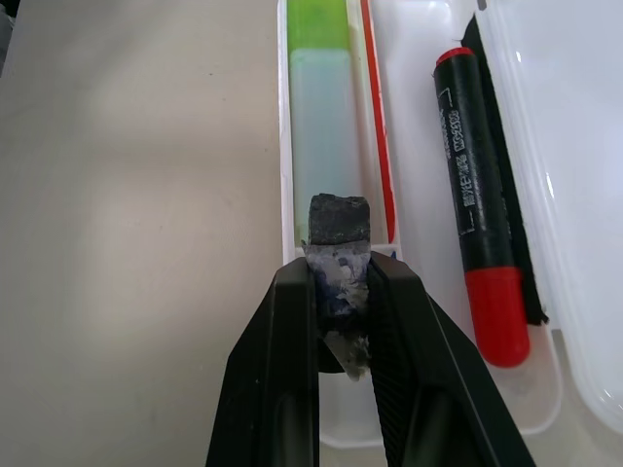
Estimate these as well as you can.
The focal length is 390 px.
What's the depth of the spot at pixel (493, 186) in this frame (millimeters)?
About 140 mm from the camera.

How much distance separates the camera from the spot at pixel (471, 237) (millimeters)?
Looks like 139 mm.

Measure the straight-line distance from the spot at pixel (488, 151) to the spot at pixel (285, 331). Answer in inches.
Looks like 4.6 in.

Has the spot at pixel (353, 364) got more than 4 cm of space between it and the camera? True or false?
True

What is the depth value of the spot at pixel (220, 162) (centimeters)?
It's about 16.5 cm away.

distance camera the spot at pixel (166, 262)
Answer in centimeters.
The depth is 15.2 cm.

